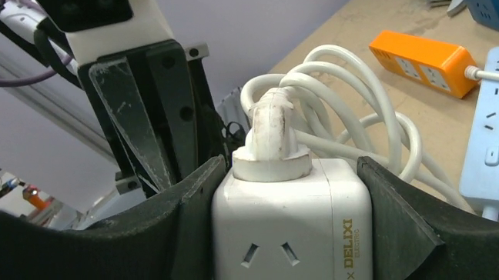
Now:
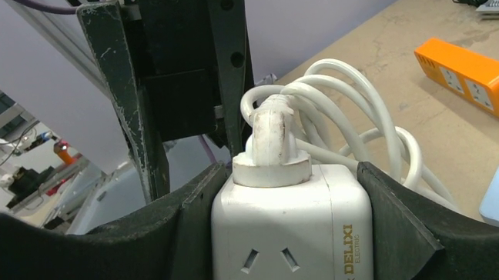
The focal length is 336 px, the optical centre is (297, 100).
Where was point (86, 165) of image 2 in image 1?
[60, 208]
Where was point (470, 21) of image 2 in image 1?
[420, 10]
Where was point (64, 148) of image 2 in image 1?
[34, 193]
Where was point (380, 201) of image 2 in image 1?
on the gripper
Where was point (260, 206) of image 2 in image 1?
moved
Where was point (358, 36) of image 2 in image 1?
[318, 38]
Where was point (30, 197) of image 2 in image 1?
hidden
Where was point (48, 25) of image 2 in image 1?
out of view
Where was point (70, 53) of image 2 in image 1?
[23, 93]
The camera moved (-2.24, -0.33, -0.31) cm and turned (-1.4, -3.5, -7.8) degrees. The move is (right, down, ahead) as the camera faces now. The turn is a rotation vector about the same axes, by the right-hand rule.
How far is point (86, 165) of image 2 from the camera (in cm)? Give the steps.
Match in image 1: (60, 208)
Lens distortion: small
With the camera's turn undone = (60, 208) rotated by (1.4, 3.5, 7.8) degrees = (80, 165)
Shift in x = 80 - 86 = -6 px, too small to triangulate
Depth: about 131.1 cm
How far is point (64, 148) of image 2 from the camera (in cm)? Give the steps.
Match in image 1: (34, 193)
Lens distortion: small
With the camera's turn undone = (34, 193) rotated by (1.4, 3.5, 7.8) degrees = (58, 147)
Shift in x = 58 - 64 = -6 px, too small to triangulate
Depth: about 135.9 cm
